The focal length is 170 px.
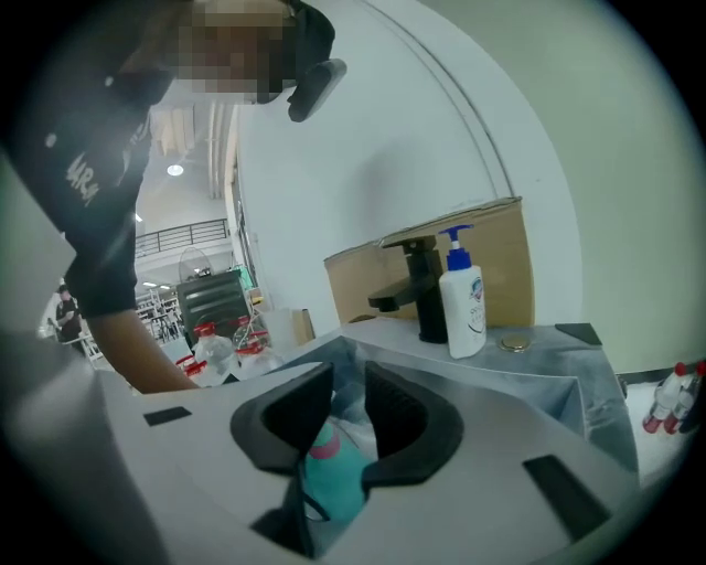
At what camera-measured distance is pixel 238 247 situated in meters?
4.125

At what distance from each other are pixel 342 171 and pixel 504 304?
0.542 metres

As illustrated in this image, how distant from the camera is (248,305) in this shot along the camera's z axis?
1158 mm

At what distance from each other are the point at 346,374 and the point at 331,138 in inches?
28.56

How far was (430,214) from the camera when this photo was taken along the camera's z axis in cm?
31.4

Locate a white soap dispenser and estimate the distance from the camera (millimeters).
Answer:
(460, 297), 171 millimeters

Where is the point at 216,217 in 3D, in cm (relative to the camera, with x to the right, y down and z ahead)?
(-412.0, -188.4, 413.2)

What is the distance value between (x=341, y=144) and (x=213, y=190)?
19.541 feet

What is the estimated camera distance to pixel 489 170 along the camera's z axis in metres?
0.204

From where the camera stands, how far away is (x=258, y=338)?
801 millimetres

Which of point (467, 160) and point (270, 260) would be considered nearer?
point (467, 160)

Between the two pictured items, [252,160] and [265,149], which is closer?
[265,149]

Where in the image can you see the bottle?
(330, 464)

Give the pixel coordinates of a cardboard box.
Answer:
(503, 247)

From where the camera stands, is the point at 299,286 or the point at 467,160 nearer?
the point at 467,160

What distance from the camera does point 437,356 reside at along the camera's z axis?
0.208m

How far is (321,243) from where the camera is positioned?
658 mm

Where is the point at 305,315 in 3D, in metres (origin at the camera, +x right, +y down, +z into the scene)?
(-0.272, 0.217, 0.962)

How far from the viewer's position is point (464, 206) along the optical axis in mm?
258

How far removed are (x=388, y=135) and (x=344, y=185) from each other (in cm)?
20.2
